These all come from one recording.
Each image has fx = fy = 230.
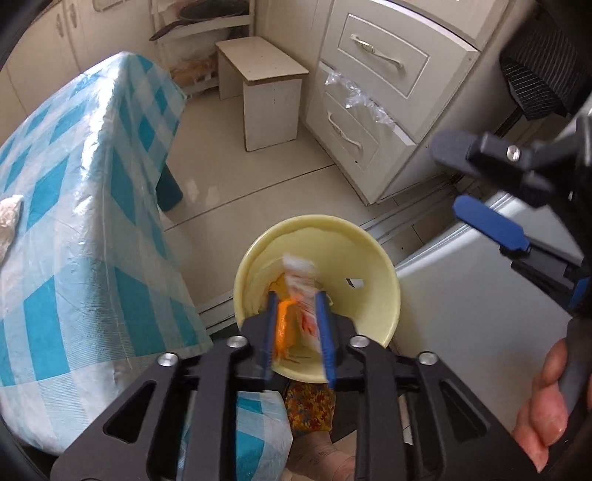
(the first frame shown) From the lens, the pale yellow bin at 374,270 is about 0.320m away.
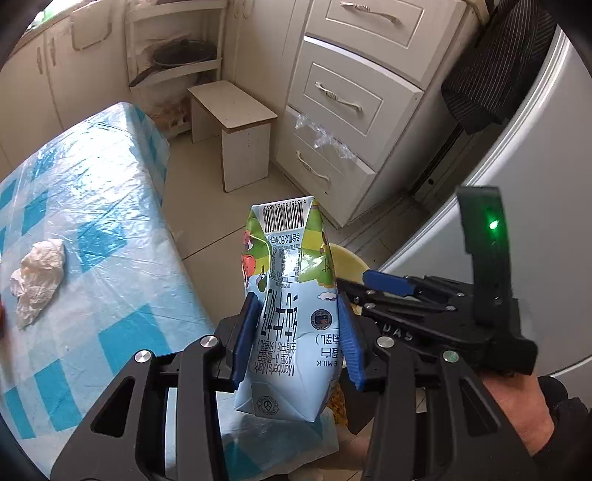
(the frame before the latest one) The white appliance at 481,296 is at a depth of 0.191m.
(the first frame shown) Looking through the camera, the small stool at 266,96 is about 0.500m away.
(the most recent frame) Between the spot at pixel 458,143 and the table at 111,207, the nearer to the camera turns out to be the table at 111,207.
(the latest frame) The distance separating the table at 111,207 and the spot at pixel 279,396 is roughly 0.211m.
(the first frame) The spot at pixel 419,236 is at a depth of 0.626m.
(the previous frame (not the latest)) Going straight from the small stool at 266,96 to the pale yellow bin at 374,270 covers 0.489m.
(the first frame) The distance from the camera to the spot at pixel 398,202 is 0.661m.
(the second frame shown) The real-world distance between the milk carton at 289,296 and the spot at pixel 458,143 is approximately 0.942m.
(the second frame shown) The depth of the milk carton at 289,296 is 0.114m.
